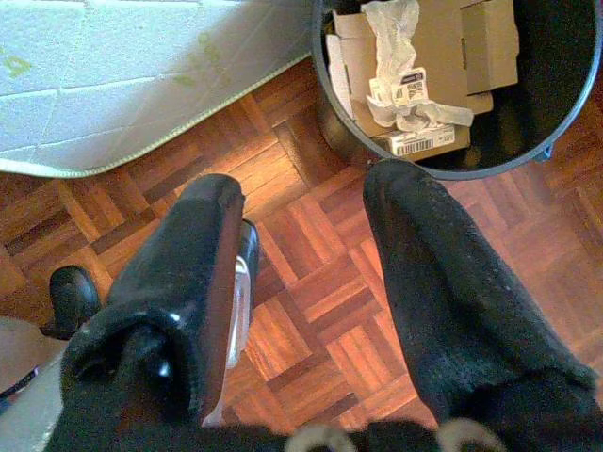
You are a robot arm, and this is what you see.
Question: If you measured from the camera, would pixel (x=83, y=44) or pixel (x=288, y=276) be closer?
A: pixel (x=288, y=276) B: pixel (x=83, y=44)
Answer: B

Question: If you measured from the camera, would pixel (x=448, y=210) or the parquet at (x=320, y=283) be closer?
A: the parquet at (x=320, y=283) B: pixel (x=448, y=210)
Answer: B

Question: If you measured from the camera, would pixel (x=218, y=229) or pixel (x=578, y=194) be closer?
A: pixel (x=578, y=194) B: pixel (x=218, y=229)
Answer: B

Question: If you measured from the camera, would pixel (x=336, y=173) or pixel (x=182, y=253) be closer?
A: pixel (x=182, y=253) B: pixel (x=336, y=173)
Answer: A

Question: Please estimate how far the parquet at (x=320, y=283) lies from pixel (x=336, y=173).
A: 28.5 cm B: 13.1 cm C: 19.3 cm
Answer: C

